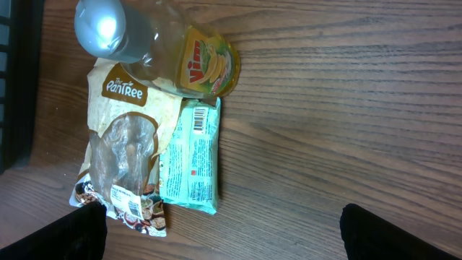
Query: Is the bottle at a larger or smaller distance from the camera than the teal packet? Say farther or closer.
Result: closer
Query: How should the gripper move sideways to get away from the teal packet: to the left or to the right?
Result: right
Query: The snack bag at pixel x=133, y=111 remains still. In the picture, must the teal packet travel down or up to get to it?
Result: up
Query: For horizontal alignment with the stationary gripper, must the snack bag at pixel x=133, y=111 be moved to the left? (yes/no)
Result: no
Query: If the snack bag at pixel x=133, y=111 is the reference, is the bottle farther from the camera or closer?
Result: closer
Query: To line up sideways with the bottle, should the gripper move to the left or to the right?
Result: left
